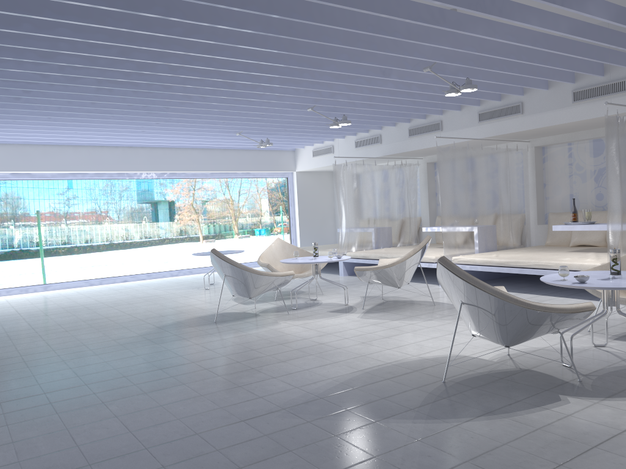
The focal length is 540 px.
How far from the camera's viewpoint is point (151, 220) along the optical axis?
11802mm

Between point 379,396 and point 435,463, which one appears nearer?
point 435,463

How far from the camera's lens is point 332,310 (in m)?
5.86

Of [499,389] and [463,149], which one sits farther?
[463,149]

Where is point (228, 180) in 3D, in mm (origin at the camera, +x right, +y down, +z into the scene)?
(-1992, -1282, 12845)

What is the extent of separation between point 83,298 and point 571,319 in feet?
22.5

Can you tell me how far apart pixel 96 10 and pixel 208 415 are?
112 inches

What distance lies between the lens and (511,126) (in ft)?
24.0

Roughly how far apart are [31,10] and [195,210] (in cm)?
890

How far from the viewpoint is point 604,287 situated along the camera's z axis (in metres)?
3.15

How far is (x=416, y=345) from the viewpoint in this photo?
4.17m

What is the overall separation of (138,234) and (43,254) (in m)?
1.90

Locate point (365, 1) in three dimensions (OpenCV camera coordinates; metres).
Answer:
(0.37, -1.63, 3.80)

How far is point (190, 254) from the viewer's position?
12.3 meters

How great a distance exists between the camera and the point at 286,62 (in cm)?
507

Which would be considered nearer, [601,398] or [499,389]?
[601,398]

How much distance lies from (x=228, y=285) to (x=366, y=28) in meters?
2.96

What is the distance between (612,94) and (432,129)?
109 inches

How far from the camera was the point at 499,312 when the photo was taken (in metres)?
3.06

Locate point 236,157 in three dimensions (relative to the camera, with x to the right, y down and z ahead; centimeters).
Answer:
(-154, -156, 1099)

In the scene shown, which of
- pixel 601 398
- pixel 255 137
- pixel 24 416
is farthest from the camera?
pixel 255 137

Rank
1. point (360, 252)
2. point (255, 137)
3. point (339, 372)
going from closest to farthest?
1. point (339, 372)
2. point (360, 252)
3. point (255, 137)

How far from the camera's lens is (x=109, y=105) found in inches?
257
